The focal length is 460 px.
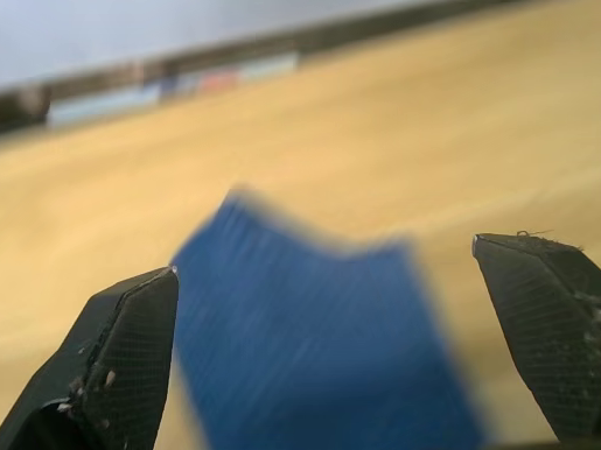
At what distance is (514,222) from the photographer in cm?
18.8

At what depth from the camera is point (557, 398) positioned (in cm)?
7.5

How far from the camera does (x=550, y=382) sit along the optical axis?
0.251ft

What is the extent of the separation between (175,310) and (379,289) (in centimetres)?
9.1

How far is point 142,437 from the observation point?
7.7cm

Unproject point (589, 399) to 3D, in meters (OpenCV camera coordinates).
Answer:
(0.043, 0.026, 0.066)

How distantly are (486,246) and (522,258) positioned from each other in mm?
18

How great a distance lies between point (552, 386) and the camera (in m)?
0.076

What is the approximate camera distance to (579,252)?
8.1 cm

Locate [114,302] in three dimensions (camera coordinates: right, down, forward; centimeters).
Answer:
(-3.2, 1.3, 7.7)

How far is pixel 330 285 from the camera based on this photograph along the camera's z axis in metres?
0.176

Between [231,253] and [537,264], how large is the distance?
12.9 cm

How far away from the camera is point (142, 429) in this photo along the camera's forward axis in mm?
78

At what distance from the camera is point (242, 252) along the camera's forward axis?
0.617ft

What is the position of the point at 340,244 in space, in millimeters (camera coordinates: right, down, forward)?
(17, 8, 187)
